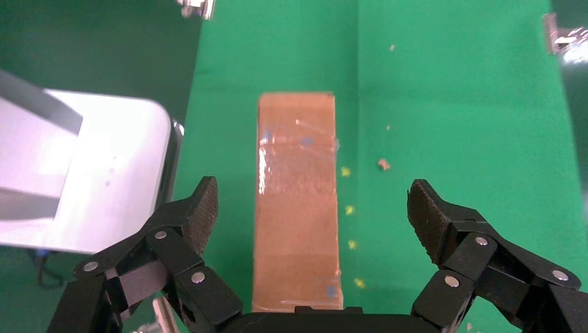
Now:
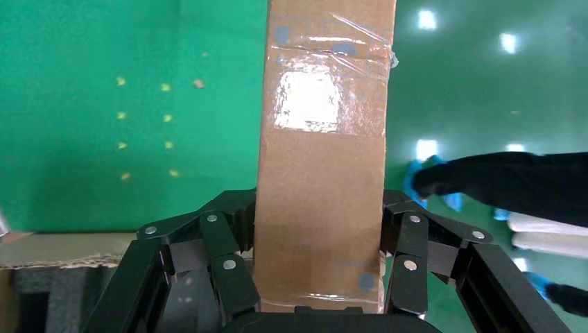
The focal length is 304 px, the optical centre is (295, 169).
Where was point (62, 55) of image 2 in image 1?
[241, 146]
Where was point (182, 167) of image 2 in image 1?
[368, 274]
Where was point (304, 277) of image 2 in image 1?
moved
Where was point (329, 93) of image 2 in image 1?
moved
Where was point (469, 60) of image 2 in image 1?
out of view
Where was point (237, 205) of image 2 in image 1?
on the gripper
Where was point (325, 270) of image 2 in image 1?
moved
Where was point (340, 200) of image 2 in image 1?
moved
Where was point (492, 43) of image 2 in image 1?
out of view
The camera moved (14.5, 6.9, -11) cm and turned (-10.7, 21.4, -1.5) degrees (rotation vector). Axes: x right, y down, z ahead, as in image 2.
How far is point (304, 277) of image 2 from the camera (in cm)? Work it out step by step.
In image 1: it moved, so can't triangulate
Depth ≈ 11.9 cm
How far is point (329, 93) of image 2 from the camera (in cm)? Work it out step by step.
In image 1: it moved, so can't triangulate
Depth ≈ 11.8 cm
